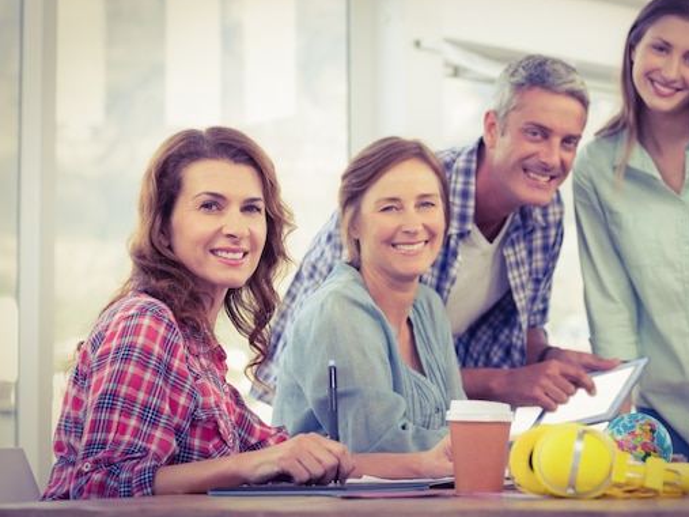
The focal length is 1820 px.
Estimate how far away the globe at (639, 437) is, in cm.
237.4
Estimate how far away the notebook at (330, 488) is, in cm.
200.4
